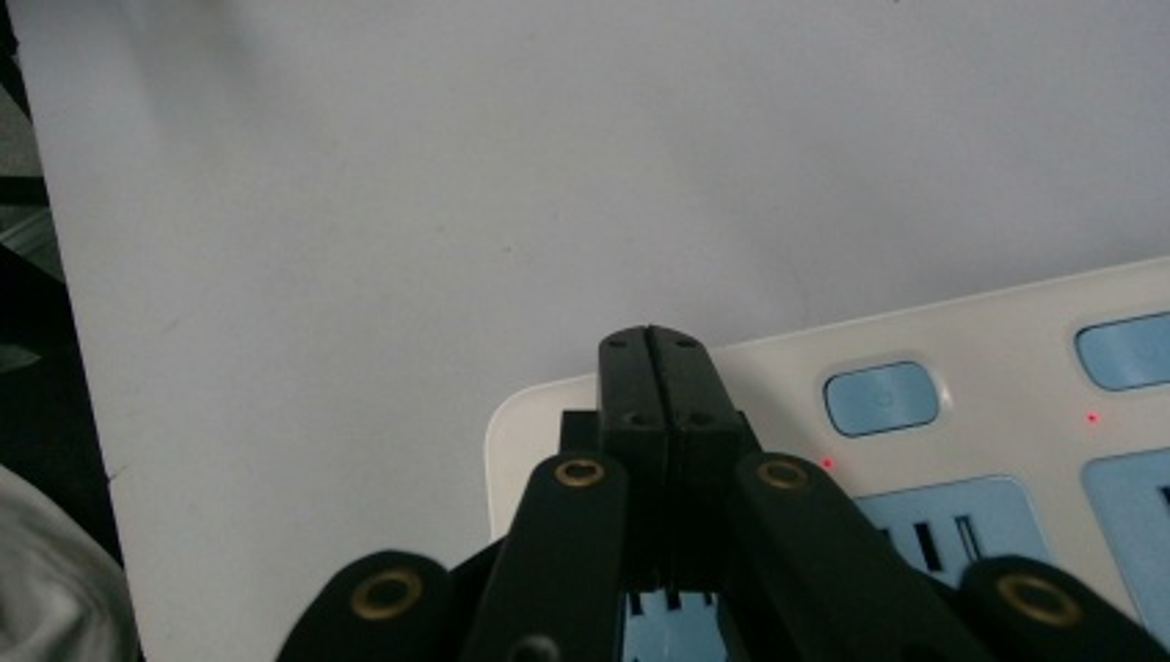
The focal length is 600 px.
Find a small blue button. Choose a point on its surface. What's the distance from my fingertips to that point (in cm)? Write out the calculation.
Where the fingertips would meet: pixel (631, 365), depth ≈ 11.2 cm
Small blue button: pixel (878, 398), depth ≈ 10.5 cm
Ahead = object depth − fingertip depth = 10.5 − 11.2 = -0.7 cm
Right of the fingertips ≈ 4.3 cm
Down from the fingertips ≈ 0.5 cm
Straight-line distance = √(ahead² + right² + down²) = √((-0.7)² + 4.3² + 0.5²) = 4.4 cm
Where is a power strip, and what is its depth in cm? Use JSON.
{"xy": [986, 398], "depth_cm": 10.1}
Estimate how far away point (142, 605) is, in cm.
15.6
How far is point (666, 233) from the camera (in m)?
0.156
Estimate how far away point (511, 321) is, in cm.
15.9
